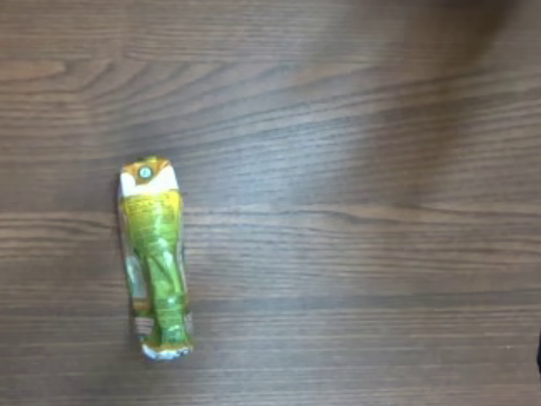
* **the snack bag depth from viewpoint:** 37.8 centimetres
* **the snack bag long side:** 13.8 centimetres
